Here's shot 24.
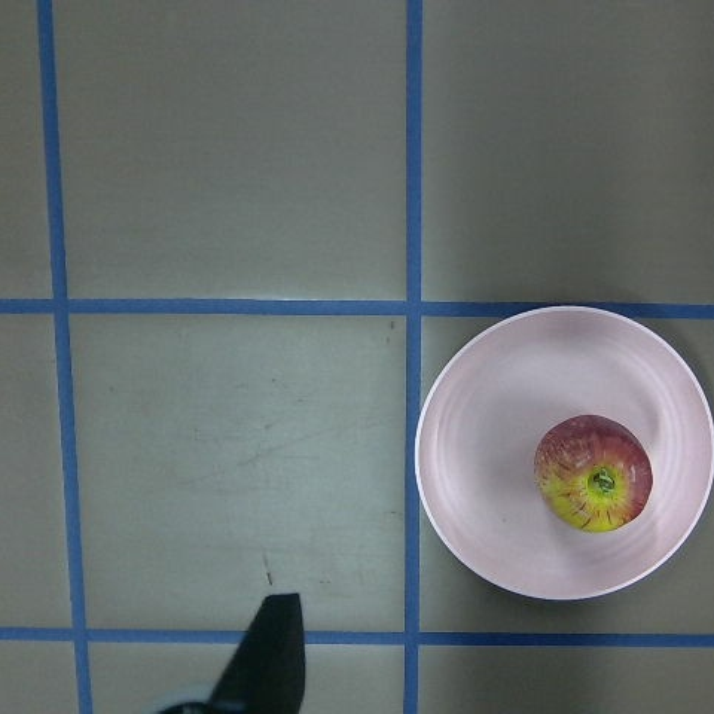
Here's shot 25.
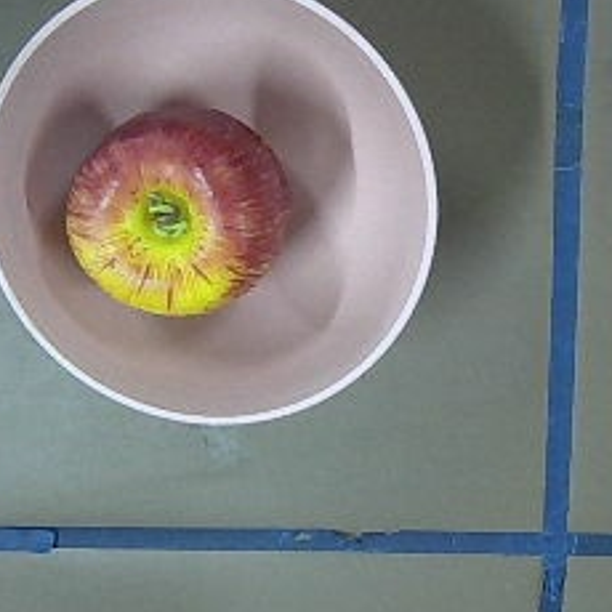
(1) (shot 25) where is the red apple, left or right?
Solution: left
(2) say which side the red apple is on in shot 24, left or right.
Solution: right
